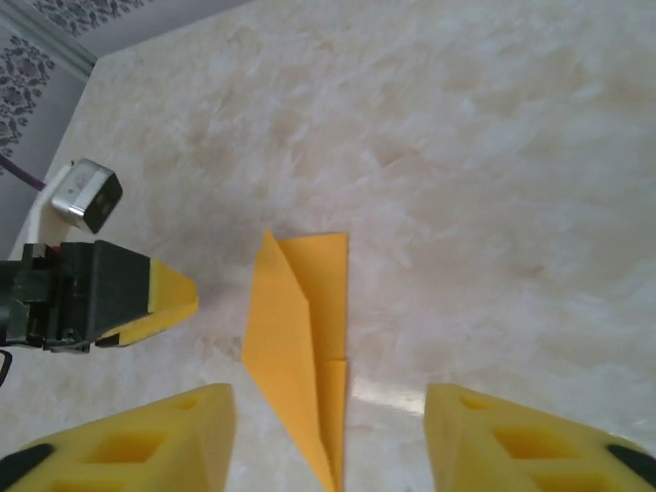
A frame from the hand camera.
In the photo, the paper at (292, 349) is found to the left of the gripper.
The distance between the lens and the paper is 31.1 cm.
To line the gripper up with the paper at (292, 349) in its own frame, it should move 2.7 cm left and 13.1 cm down.
